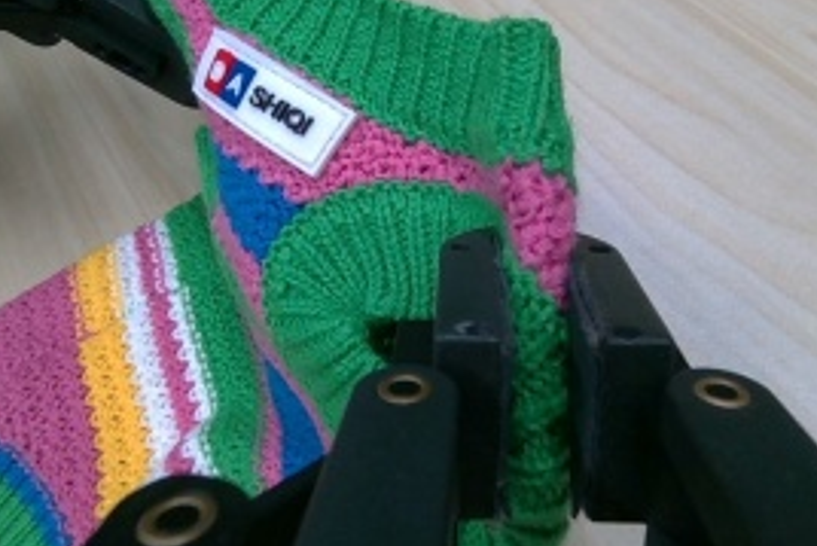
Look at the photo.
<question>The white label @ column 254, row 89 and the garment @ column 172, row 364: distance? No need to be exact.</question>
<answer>Roughly 8 cm.</answer>
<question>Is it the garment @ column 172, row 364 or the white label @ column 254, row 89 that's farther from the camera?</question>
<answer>The garment.</answer>
